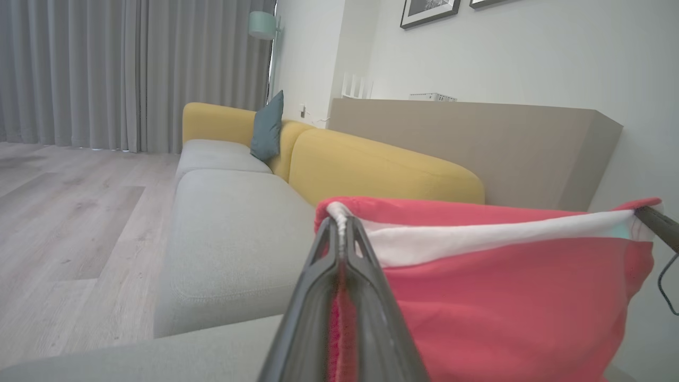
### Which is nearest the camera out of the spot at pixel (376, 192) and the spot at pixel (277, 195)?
spot at pixel (376, 192)

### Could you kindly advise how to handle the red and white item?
Grip the edges and avoid overstretching

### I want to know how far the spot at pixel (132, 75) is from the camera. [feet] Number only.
9.0

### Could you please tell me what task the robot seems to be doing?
Holding up or folding a cloth

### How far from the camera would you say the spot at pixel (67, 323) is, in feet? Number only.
2.5

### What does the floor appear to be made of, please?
Wood or wood-look planks

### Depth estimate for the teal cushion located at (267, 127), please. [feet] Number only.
6.0

